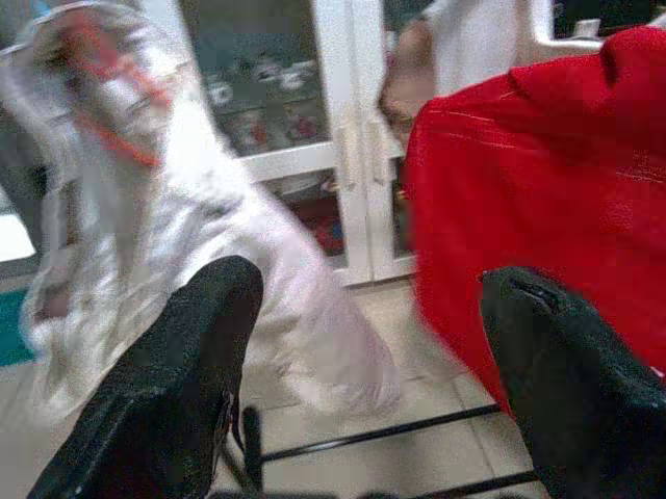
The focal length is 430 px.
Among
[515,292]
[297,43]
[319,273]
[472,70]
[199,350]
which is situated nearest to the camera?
[199,350]

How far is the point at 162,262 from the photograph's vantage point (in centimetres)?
27.2

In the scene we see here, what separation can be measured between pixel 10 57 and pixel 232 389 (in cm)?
34.9

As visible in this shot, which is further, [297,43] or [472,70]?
[297,43]

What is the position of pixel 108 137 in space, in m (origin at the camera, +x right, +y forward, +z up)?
(-0.199, 0.367, 0.098)

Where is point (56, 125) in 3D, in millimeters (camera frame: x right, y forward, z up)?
(-225, 337, 100)

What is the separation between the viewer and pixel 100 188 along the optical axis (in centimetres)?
37.5

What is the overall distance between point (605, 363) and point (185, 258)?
256 mm

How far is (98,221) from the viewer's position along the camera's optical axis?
37.6 centimetres

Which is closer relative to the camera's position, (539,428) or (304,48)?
(539,428)

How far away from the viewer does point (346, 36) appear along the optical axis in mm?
793

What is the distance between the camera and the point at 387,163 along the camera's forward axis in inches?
36.51

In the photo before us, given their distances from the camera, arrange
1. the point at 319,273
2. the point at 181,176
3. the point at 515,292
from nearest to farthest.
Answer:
the point at 515,292
the point at 181,176
the point at 319,273

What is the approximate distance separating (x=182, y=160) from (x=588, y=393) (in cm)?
25.0

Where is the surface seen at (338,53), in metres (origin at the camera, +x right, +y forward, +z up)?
(0.005, 0.807, 0.377)

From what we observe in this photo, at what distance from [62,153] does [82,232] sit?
0.068 m

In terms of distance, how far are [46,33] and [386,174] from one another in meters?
0.708

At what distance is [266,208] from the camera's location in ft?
0.951

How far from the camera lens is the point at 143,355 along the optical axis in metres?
0.063

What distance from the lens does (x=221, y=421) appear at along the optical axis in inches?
2.95

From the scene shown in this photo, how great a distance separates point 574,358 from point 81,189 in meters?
0.390

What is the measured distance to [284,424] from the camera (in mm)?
872

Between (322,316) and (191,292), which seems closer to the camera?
(191,292)
